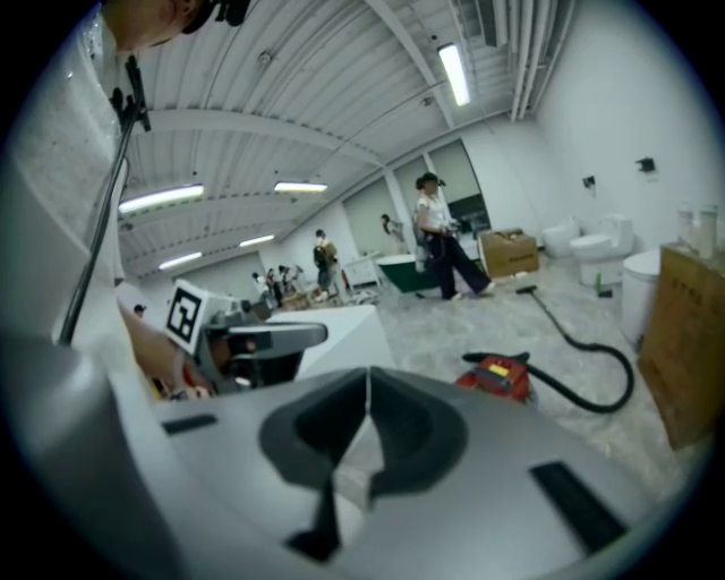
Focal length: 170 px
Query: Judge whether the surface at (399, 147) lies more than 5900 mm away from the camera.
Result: no
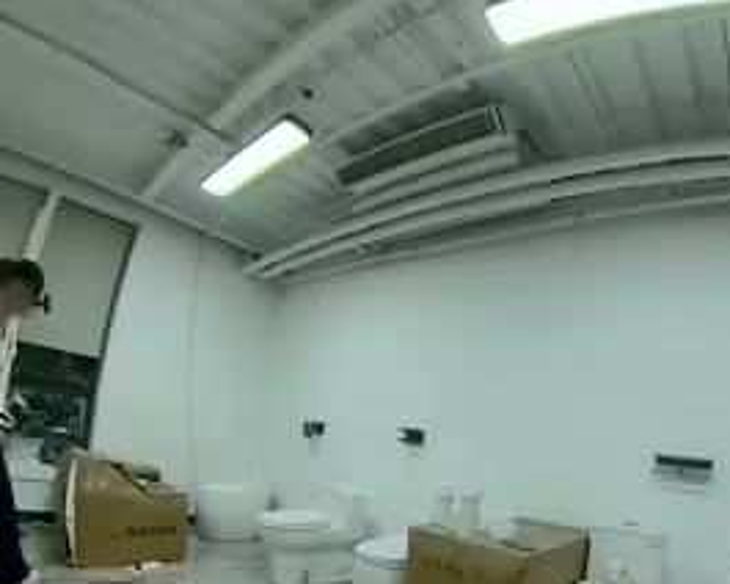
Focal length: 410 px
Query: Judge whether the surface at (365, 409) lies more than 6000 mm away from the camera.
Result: no
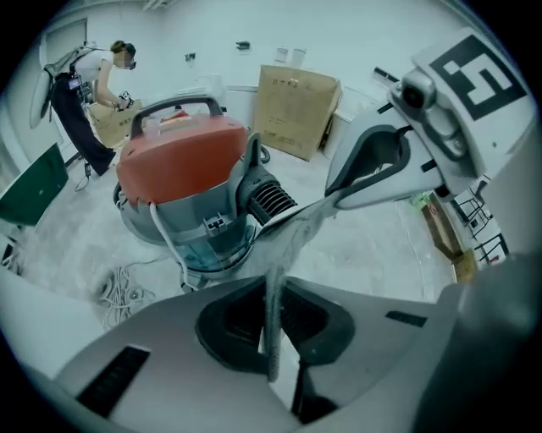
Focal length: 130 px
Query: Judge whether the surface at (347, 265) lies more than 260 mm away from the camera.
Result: yes
